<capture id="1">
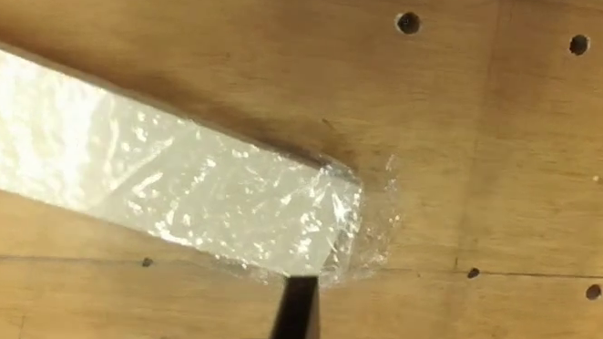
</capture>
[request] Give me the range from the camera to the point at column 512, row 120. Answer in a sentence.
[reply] The point at column 512, row 120 is at a depth of 306 millimeters.
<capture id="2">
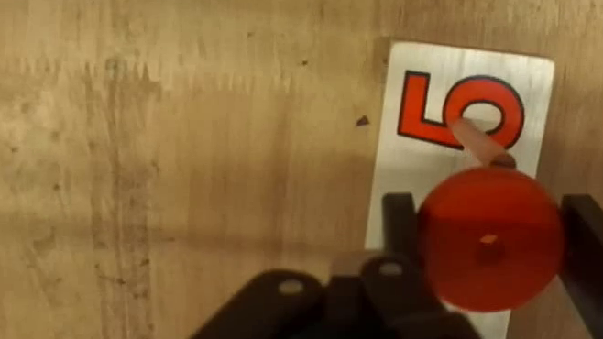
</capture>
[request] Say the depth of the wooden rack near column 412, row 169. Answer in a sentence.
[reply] The wooden rack near column 412, row 169 appears at a camera distance of 229 millimeters.
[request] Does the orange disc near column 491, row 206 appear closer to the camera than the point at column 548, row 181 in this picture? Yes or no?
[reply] Yes
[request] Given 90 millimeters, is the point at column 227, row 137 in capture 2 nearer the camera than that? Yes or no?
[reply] No
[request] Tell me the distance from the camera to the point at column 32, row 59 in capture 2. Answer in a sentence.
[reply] Along the camera's viewing axis, the point at column 32, row 59 in capture 2 is 229 millimeters out.
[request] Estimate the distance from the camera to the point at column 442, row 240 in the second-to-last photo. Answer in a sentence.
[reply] The picture puts the point at column 442, row 240 in the second-to-last photo at a depth of 322 millimeters.
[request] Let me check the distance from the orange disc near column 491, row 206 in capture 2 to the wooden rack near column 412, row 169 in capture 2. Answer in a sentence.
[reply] The wooden rack near column 412, row 169 in capture 2 lies at a distance from the orange disc near column 491, row 206 in capture 2 of about 73 millimeters.
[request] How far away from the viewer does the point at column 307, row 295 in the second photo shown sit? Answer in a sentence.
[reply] The point at column 307, row 295 in the second photo shown appears at a camera distance of 117 millimeters.
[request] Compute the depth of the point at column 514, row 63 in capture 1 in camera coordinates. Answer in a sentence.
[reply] The camera's distance to the point at column 514, row 63 in capture 1 comes out to 298 millimeters.
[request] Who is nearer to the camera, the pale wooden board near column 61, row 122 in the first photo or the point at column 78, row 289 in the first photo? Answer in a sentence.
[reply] In the depth comparison of the pale wooden board near column 61, row 122 in the first photo and the point at column 78, row 289 in the first photo, the closer one is the pale wooden board near column 61, row 122 in the first photo.
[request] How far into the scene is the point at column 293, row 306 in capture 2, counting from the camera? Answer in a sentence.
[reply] The picture puts the point at column 293, row 306 in capture 2 at a depth of 114 millimeters.
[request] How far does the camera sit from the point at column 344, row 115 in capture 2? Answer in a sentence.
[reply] The point at column 344, row 115 in capture 2 sits 227 millimeters from the camera.
